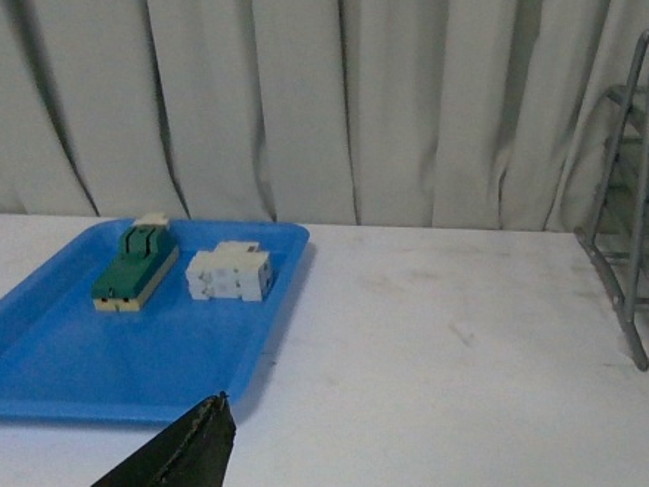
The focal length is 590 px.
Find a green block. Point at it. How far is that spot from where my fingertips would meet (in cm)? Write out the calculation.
Where the fingertips would meet: at (461, 402), depth: about 10.2 cm
Green block: at (132, 276), depth: about 59.4 cm
Forward = object depth - fingertip depth = 59.4 - 10.2 = 49.2 cm
Right of the fingertips: about -29.0 cm
Down from the fingertips: about -2.2 cm
Total distance = sqrt(forward^2 + right^2 + down^2) = sqrt(49.2^2 + (-29.0)^2 + (-2.2)^2) = 57.2 cm
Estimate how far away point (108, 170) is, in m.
0.73
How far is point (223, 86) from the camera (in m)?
0.65
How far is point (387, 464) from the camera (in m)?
0.43
